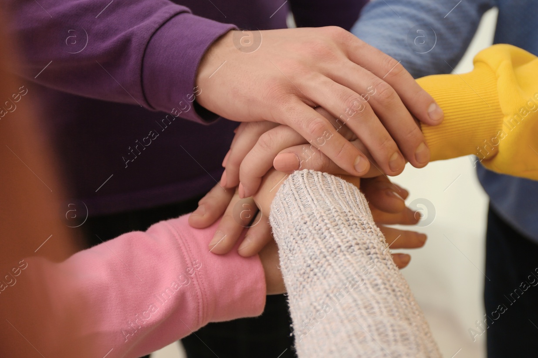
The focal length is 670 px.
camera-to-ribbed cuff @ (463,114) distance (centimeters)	54
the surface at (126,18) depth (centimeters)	52
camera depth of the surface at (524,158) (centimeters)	52
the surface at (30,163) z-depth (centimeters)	23
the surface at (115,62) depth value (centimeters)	52
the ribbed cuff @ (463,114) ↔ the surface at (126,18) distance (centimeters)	27
